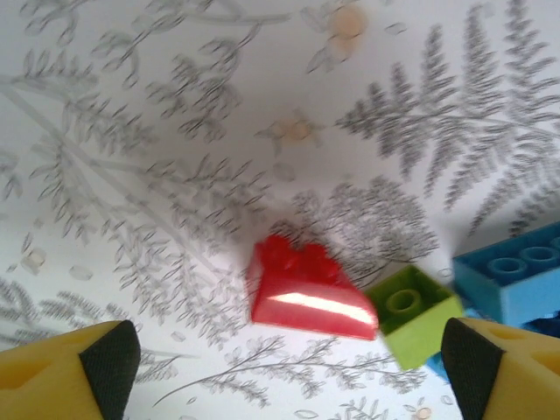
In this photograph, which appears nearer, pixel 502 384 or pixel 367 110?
pixel 502 384

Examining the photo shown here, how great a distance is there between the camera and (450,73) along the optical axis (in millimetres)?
138

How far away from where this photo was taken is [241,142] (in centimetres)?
13.2

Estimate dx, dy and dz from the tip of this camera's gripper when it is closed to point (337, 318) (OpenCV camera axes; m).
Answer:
(0.017, 0.004, 0.027)

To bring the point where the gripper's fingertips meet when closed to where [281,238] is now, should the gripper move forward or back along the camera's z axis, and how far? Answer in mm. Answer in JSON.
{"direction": "forward", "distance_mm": 43}

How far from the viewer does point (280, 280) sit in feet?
0.374

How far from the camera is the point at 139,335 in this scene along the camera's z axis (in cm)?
14.3

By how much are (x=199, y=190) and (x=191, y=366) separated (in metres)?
0.079

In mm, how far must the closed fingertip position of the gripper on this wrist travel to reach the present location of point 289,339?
66

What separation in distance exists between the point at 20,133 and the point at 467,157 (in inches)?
6.93

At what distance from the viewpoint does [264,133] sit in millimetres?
132

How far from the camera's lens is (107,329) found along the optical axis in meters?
0.083

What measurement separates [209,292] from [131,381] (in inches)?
2.13

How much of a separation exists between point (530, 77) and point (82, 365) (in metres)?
0.188

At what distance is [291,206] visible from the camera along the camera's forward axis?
14.1cm

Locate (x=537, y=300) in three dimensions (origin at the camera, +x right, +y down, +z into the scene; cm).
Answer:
(10.1, 3.6, 13.4)

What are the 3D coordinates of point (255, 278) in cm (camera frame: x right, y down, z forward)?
(-1.0, 2.5, 12.5)

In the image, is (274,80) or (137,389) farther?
(137,389)

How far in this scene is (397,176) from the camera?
0.477ft

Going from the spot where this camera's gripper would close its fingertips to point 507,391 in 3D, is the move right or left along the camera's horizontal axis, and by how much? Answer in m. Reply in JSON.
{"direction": "right", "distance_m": 0.043}

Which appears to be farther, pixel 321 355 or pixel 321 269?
pixel 321 355

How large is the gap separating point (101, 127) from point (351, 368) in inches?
5.96

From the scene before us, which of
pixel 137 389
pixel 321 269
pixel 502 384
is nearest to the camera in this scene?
pixel 502 384

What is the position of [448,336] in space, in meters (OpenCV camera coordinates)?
(0.044, 0.034, 0.091)

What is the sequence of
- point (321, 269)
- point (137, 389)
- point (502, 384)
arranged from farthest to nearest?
point (137, 389)
point (321, 269)
point (502, 384)

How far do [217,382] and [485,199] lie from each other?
14.8 cm

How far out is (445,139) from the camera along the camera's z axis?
0.145m
